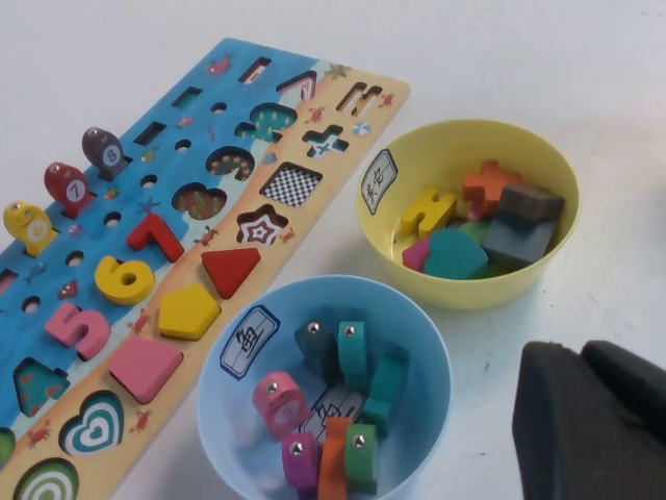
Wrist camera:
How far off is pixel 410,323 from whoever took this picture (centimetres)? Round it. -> 30 centimetres
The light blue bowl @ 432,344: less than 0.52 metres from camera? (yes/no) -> Yes
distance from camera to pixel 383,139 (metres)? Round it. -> 0.44 metres
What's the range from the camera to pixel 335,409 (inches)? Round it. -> 13 inches
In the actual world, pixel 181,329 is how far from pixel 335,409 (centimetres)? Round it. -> 10 centimetres
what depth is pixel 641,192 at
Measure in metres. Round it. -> 0.37 metres
